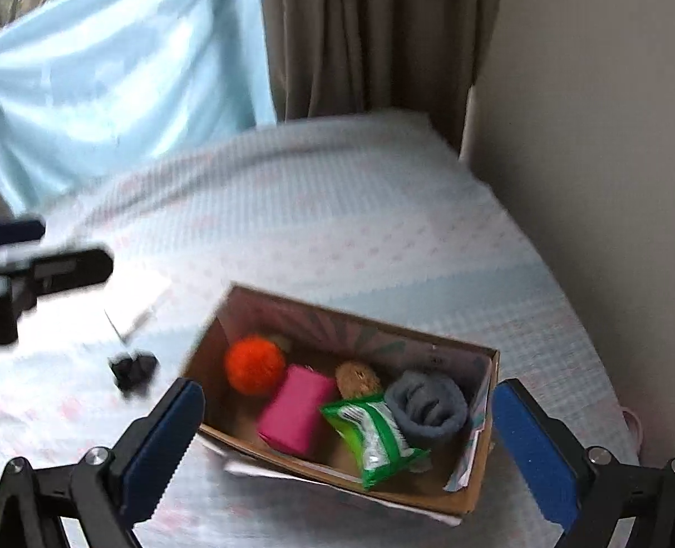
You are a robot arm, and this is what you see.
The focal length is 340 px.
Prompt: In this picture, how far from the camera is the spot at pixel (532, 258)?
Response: 493 millimetres

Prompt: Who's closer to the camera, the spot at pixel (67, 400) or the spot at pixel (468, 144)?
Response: The spot at pixel (67, 400)

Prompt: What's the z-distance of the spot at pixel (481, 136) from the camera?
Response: 783 millimetres

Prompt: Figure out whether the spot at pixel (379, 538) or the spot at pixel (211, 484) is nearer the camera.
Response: The spot at pixel (379, 538)

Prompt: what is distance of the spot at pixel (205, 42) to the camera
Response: 733 millimetres

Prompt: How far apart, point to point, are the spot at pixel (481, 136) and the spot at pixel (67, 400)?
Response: 1035 millimetres

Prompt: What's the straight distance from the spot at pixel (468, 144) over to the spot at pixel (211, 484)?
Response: 948 millimetres

